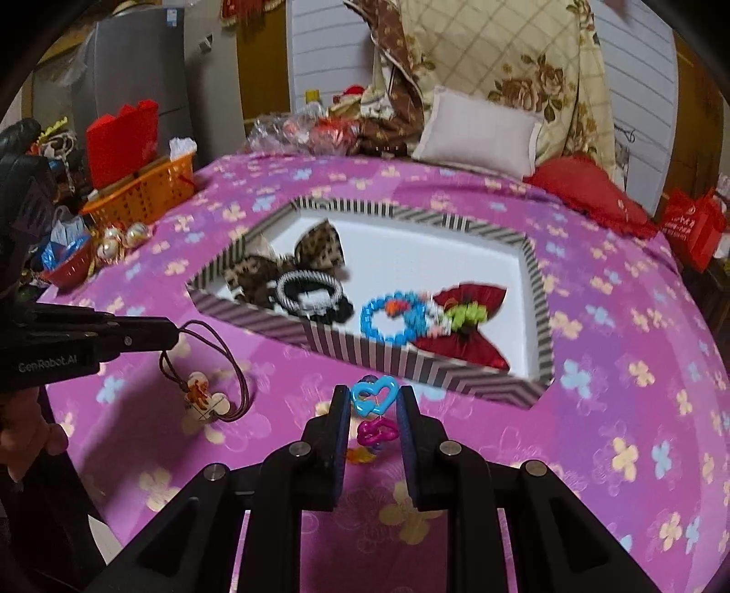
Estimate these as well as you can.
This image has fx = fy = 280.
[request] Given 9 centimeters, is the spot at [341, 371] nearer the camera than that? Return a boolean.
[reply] False
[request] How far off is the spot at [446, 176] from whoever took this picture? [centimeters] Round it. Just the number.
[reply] 54
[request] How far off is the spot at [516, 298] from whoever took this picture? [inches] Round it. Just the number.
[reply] 11
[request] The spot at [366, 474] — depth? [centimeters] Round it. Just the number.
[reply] 16
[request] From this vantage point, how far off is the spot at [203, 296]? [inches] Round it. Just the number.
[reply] 9
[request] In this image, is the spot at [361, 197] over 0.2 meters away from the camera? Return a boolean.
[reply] True
